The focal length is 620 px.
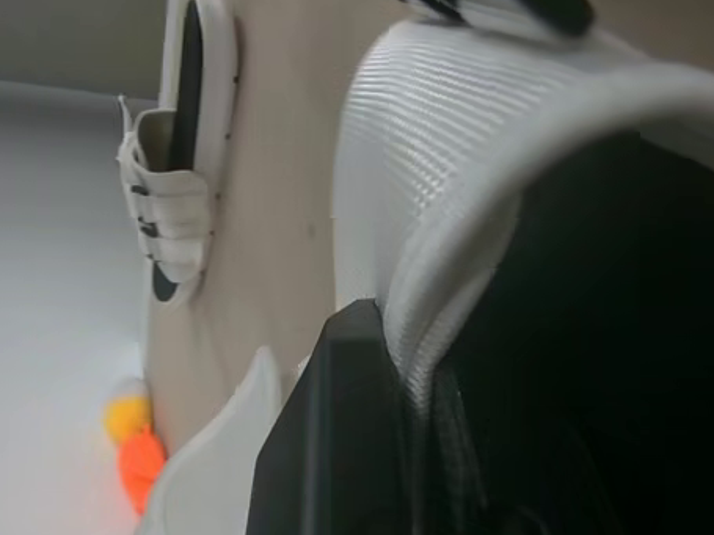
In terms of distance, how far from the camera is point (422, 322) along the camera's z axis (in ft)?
0.23

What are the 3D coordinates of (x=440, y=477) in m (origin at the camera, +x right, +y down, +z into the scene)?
(0.009, 0.021, 0.062)

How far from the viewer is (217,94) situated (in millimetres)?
443

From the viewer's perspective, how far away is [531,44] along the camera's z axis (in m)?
0.08

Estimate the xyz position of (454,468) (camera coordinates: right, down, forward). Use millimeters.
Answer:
(10, 20, 60)

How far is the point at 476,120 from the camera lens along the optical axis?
73 mm

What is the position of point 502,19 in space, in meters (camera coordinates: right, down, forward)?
(0.018, -0.031, 0.079)

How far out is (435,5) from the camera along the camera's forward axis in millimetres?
96

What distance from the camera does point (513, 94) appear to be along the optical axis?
0.07 metres

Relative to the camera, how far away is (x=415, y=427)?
6.7 cm

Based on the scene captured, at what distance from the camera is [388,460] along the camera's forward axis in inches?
2.35

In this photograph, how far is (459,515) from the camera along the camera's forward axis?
60 millimetres

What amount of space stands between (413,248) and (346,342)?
0.042ft
